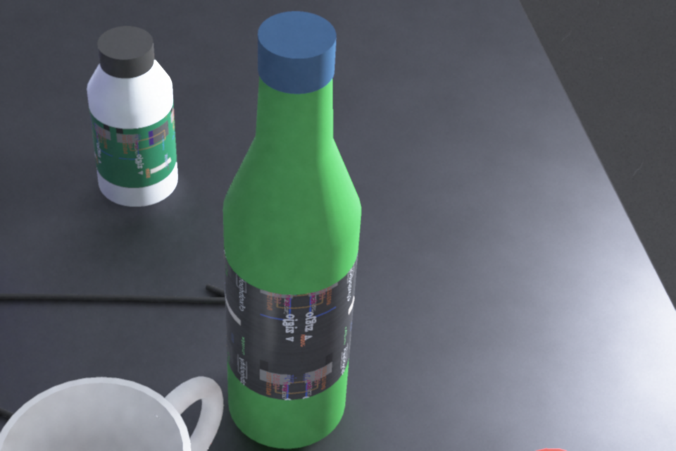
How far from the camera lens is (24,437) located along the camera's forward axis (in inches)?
21.05

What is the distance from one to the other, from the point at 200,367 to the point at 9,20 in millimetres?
334

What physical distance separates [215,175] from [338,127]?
3.49 inches

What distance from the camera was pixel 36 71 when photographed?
0.82 m

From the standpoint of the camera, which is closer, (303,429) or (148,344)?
(303,429)

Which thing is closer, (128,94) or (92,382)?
(92,382)

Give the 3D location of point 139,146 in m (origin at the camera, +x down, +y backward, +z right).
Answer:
(-0.044, -0.701, -0.112)

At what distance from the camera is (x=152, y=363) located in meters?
0.65

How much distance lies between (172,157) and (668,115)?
166.8cm

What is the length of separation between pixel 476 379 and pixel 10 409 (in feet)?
0.79

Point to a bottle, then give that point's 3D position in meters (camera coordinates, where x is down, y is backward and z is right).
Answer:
(132, 120), at (-0.058, -0.687, -0.113)

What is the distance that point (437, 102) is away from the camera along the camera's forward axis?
2.672 feet

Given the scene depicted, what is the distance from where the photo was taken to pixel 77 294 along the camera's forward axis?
68.0 centimetres

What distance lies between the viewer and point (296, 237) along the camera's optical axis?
1.696 feet

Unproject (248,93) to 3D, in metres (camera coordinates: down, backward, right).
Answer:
(-0.086, -0.812, -0.058)

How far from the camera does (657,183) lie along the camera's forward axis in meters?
2.11

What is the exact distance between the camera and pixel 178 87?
0.81 m

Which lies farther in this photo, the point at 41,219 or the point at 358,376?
the point at 41,219
